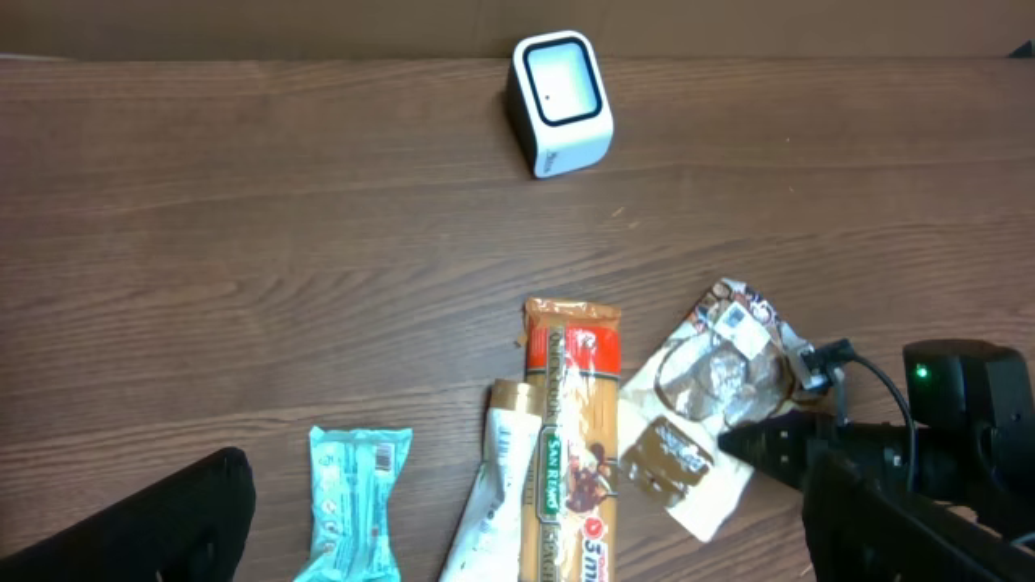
What gripper opening do I need for the white cube-shaped scanner at [558, 110] (cm)? I'd put it at 10cm.
